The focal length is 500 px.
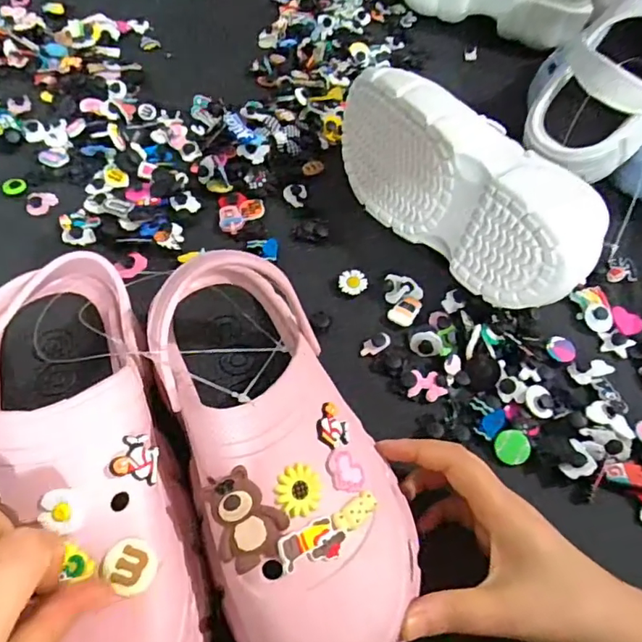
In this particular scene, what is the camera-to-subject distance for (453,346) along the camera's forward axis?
1.287 feet

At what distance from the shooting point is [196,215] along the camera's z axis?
46.2 centimetres

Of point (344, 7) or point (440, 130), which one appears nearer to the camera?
point (440, 130)

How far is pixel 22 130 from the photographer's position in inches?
19.55

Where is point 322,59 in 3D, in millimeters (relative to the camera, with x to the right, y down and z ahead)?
(1, -306, 590)

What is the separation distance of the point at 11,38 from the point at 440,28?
52.5 centimetres

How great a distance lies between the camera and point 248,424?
0.778 feet

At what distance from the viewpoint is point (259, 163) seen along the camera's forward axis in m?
0.500

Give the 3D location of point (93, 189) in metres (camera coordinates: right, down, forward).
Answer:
(-0.211, -0.122, 0.469)

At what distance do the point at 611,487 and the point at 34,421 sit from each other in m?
0.358

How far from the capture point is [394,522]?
0.852 ft

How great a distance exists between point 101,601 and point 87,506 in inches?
1.62

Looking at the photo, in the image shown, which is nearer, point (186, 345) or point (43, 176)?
point (186, 345)

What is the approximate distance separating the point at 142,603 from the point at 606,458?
12.04 inches

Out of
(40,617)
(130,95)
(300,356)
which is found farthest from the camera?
(130,95)

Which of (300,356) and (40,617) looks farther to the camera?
(300,356)

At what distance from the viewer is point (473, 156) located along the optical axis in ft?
1.224

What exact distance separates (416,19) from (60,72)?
0.454m

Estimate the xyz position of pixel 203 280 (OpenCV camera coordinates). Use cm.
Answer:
(-8.1, -2.8, 34.9)

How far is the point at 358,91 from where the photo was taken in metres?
0.439

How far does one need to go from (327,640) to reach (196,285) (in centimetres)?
22.5

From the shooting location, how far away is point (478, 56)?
655 millimetres

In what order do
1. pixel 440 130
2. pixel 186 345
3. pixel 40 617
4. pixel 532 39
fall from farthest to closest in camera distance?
pixel 532 39, pixel 440 130, pixel 186 345, pixel 40 617
